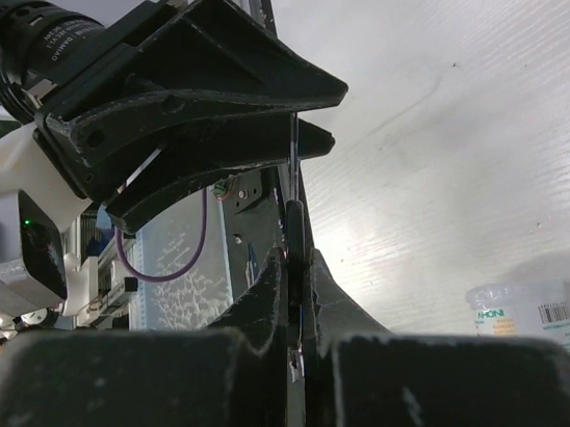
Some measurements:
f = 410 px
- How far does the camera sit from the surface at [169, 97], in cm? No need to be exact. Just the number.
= 16
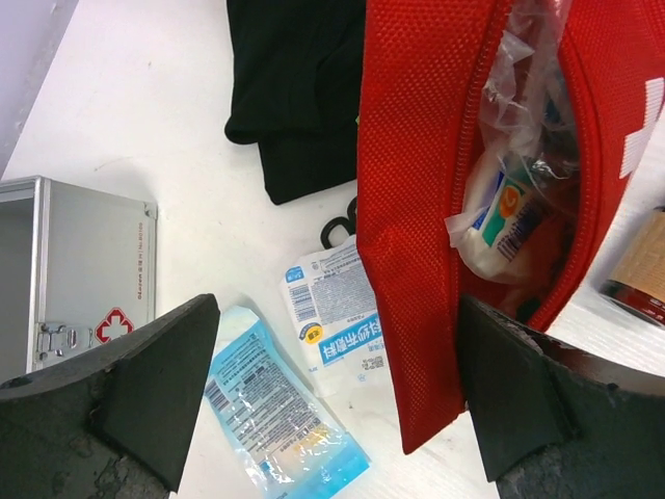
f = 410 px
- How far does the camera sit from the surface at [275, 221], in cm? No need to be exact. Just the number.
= 36
